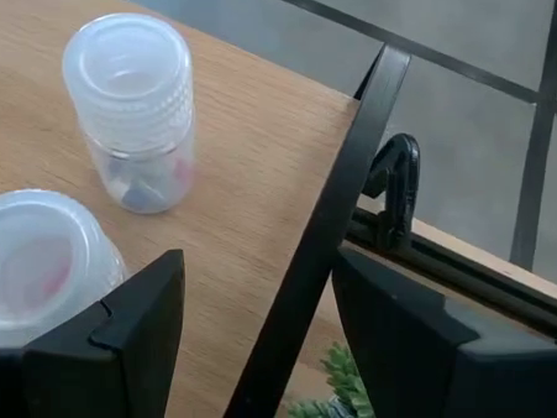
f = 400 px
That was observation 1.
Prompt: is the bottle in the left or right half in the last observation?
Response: Left.

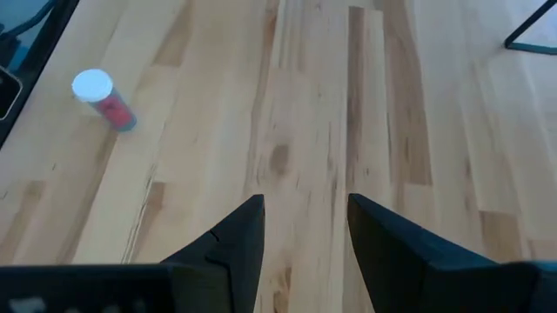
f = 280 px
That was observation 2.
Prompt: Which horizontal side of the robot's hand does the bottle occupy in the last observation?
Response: Left.

